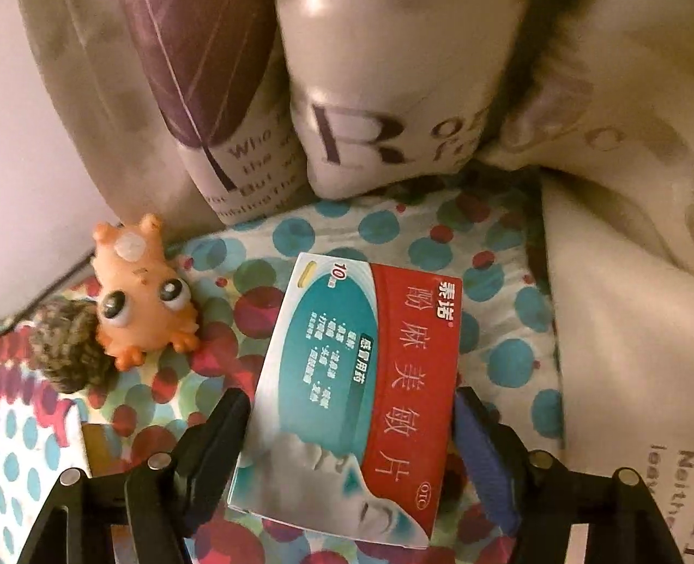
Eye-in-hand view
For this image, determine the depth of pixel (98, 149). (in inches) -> approximately 5.1in
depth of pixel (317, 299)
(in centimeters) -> approximately 12.7cm
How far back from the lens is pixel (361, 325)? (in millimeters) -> approximately 120mm
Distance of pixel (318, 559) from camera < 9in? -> yes
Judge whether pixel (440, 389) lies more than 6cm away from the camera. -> yes
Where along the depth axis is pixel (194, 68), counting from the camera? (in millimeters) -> approximately 92mm
